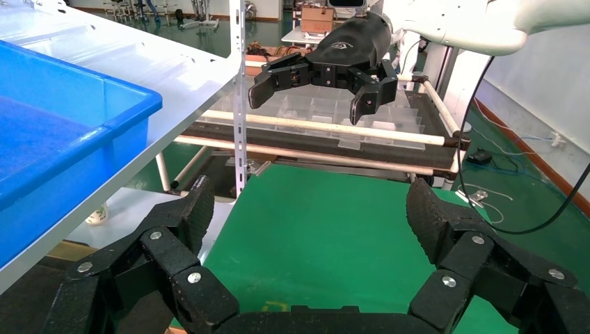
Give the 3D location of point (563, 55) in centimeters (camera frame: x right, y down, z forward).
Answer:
(215.2, -92.9, 241.6)

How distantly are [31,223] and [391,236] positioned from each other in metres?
0.582

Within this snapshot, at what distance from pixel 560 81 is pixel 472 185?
1142 mm

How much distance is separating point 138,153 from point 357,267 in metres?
0.420

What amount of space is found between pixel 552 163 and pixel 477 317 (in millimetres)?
2589

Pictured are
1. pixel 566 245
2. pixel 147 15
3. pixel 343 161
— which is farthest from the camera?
pixel 147 15

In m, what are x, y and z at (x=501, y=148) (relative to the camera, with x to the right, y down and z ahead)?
(1.889, -0.203, 2.760)

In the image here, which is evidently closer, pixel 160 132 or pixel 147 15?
pixel 160 132

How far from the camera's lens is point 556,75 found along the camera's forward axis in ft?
8.020

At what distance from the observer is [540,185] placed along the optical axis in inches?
91.52

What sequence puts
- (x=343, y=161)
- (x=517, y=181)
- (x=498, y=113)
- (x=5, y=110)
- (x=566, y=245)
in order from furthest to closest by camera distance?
1. (x=498, y=113)
2. (x=517, y=181)
3. (x=566, y=245)
4. (x=343, y=161)
5. (x=5, y=110)

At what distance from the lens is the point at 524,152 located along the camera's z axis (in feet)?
8.621

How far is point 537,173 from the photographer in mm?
2466

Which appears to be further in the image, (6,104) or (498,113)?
(498,113)

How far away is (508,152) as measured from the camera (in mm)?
2713

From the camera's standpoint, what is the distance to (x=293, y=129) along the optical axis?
1082 mm

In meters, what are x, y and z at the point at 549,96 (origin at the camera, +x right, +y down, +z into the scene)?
(2.115, -0.618, 2.493)

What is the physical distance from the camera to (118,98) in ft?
1.172

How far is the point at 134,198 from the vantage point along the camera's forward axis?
86.8cm

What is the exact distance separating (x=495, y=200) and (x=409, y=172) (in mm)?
1592

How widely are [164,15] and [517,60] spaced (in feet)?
16.752

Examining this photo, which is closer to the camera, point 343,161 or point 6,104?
point 6,104

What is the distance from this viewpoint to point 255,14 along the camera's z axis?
520.7cm
